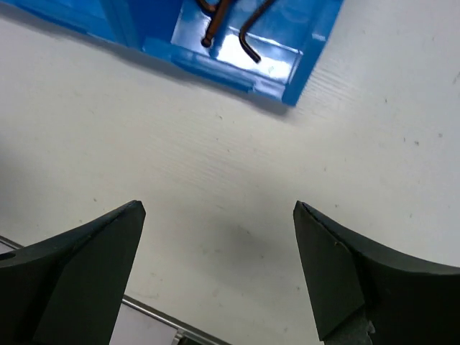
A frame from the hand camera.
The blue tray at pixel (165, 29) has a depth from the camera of 26 centimeters.
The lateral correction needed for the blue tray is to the left.
